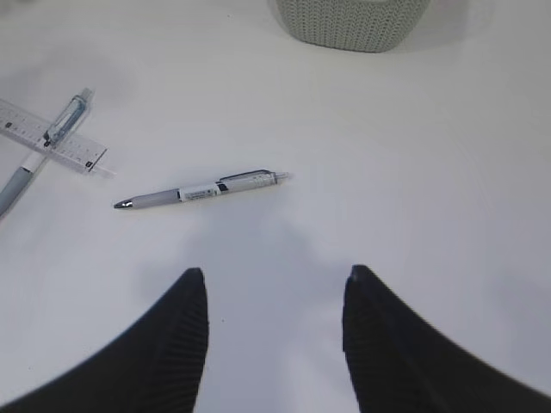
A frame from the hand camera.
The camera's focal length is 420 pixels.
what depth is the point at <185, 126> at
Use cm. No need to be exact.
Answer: About 40 cm
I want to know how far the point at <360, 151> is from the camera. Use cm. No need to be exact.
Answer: About 38 cm
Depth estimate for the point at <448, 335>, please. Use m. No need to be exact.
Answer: About 0.32 m
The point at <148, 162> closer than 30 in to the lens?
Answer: Yes
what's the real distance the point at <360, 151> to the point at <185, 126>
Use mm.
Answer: About 163 mm
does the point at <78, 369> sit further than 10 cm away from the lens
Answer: No
